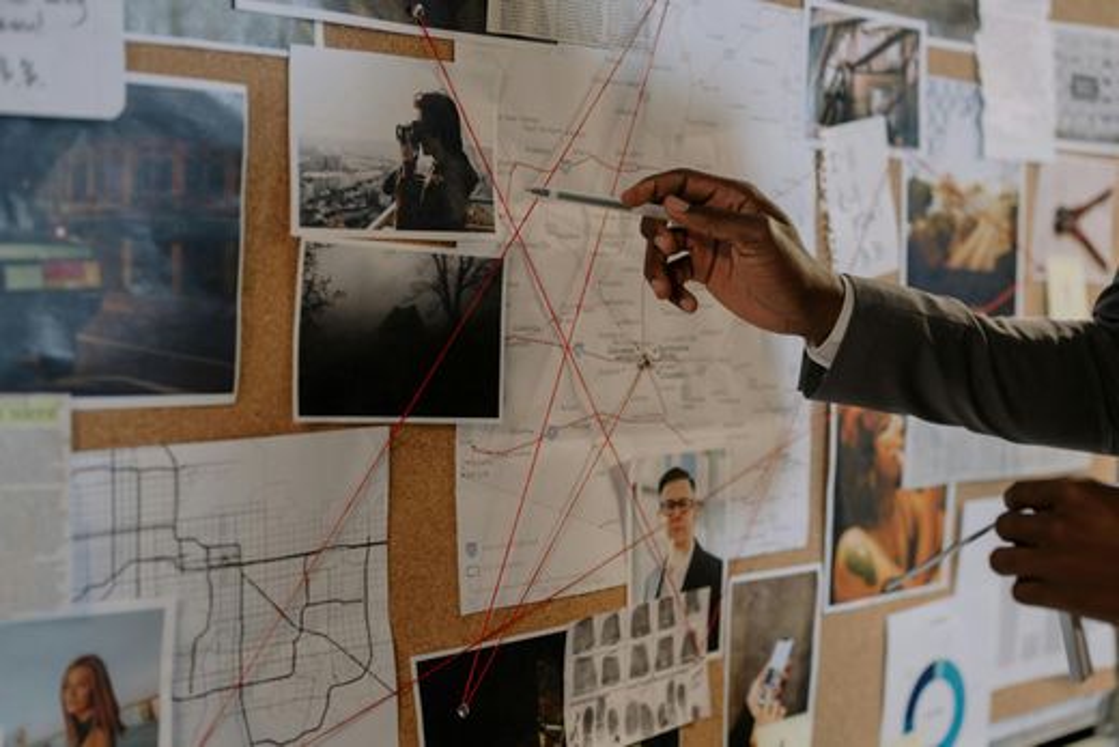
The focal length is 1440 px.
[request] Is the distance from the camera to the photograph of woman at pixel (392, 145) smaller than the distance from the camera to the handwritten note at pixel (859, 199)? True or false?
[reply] True
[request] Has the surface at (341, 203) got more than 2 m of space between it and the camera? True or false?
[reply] False
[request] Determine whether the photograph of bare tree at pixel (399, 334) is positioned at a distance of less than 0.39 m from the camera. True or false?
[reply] False
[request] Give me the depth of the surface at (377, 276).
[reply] 0.880 m
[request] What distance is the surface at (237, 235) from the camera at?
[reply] 0.842 m
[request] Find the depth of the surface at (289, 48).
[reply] 0.849 m
